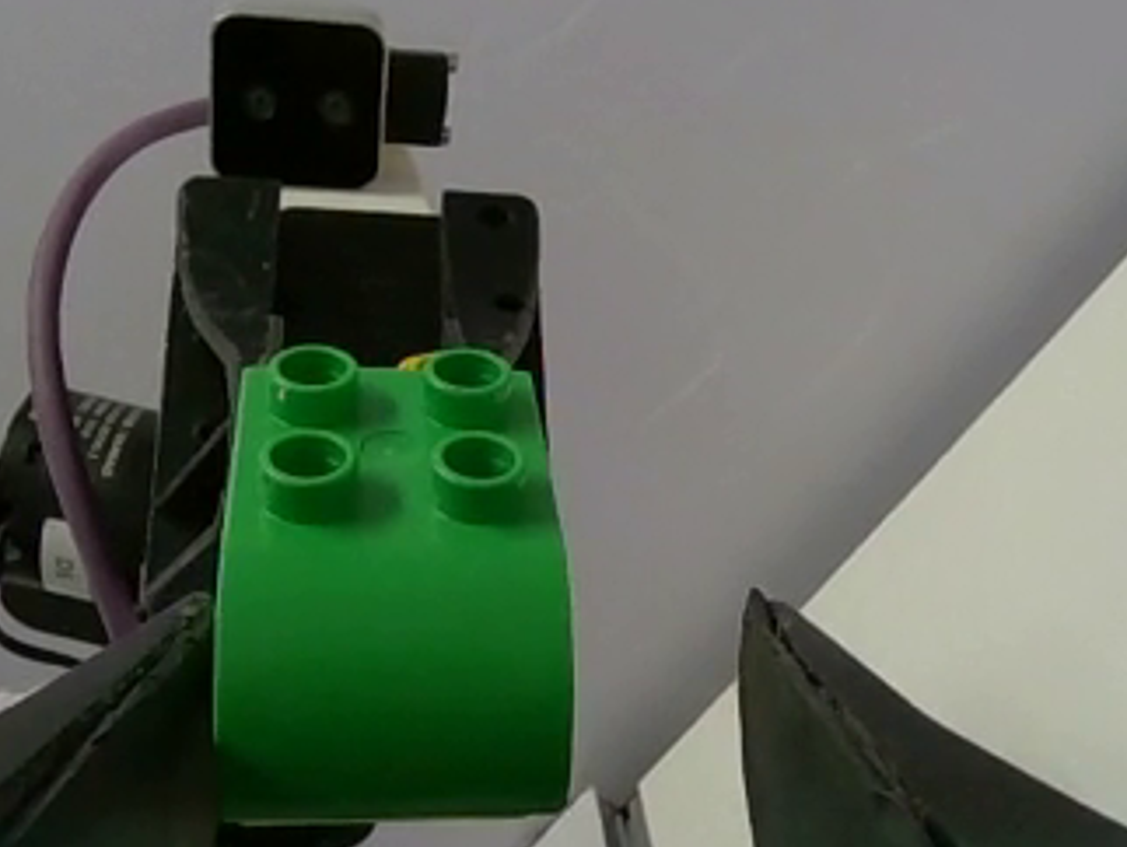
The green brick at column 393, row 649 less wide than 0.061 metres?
Yes
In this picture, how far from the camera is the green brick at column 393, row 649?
0.119 metres from the camera.
